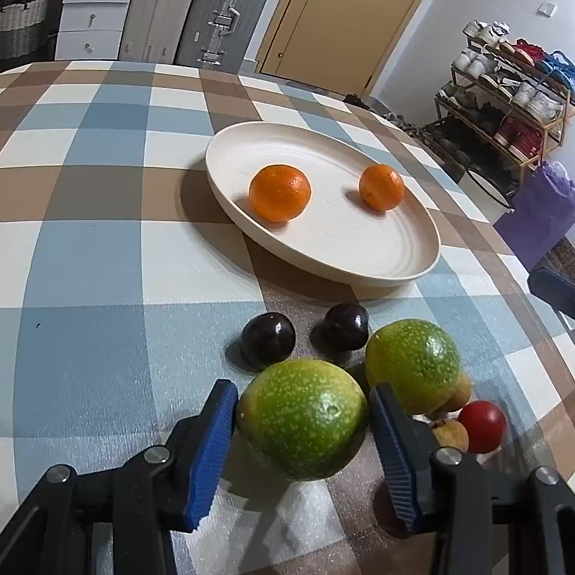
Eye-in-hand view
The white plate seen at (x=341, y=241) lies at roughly 24.8 centimeters from the camera.
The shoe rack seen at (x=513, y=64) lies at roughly 114.2 centimeters from the camera.
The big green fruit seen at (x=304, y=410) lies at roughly 10.4 centimeters from the camera.
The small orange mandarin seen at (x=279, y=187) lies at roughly 20.6 centimeters from the camera.
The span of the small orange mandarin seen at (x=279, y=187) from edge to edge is 4.0 centimeters.
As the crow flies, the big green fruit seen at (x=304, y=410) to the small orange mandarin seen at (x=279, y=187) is 14.7 centimeters.
